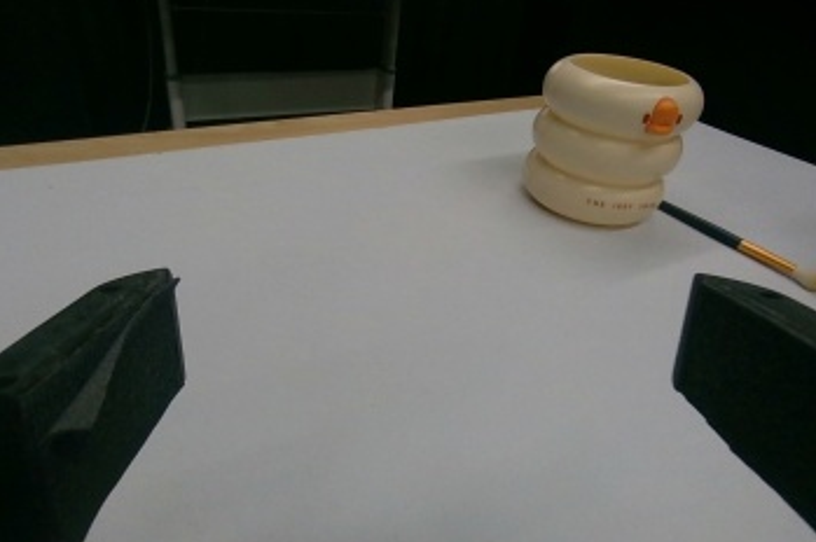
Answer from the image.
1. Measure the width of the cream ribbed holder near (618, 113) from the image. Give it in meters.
About 0.098 m.
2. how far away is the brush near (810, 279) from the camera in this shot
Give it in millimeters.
That's 317 mm.
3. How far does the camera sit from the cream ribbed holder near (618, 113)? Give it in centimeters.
About 31.3 cm from the camera.
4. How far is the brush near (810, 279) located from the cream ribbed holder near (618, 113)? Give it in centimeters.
My estimate is 16.1 cm.
